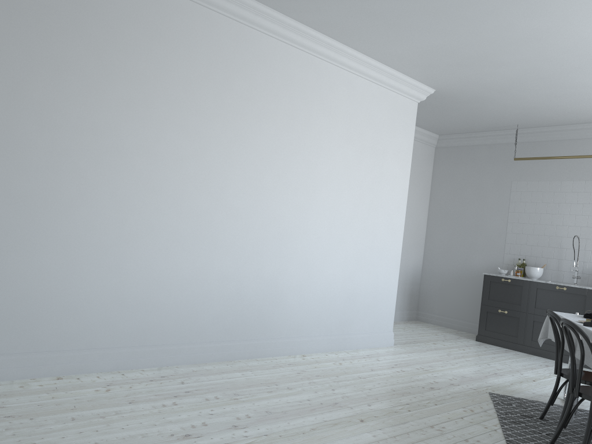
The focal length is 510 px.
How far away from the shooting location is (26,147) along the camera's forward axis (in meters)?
3.63

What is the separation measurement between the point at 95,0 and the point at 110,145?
3.60ft

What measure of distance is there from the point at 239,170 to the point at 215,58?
103cm

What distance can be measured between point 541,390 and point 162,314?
3.79m

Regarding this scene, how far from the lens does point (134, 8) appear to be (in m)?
4.09

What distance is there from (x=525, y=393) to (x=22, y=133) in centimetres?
489

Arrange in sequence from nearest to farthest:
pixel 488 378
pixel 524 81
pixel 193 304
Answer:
pixel 193 304
pixel 488 378
pixel 524 81

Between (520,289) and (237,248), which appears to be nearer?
(237,248)

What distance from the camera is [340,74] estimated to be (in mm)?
5680

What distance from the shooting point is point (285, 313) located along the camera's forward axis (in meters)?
5.35

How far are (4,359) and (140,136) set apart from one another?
75.7 inches

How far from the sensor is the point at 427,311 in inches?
359

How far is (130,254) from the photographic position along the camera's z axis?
4.19 metres

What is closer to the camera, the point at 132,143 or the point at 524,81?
the point at 132,143

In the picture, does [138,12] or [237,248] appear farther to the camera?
[237,248]

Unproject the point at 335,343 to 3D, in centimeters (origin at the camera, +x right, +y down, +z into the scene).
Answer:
(45, 139, 585)

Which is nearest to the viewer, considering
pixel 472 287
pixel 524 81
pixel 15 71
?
pixel 15 71

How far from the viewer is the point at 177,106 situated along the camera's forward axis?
14.4 feet

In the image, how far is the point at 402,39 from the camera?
5179mm

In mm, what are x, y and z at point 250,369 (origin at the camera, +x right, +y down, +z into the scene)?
(-418, 1338, 4661)

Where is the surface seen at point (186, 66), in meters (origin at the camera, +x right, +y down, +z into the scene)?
(-0.95, -1.35, 4.43)

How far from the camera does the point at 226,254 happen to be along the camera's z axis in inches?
189

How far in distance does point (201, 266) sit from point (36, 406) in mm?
1793
